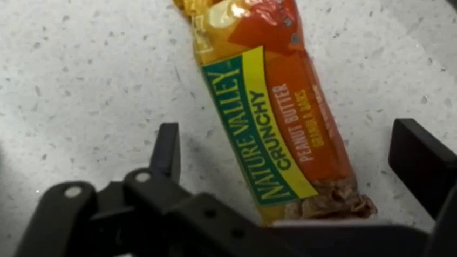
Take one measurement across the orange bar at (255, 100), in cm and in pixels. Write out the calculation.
True size ~ 3.9 cm
Edges: (218, 114), (318, 79)
Size in the image = sqrt((318 - 218)**2 + (114 - 79)**2) = 106 px
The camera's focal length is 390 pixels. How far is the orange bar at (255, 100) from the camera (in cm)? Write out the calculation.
Distance from the camera = focal length * true size / size in the image = 390 * 3.9 / 106 = 14.3 cm
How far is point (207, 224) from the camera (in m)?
0.085
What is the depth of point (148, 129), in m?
0.181
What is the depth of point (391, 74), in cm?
16.5
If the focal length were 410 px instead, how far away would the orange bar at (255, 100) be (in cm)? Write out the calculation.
Distance from the camera = focal length * true size / size in the image = 410 * 3.9 / 106 = 15.1 cm
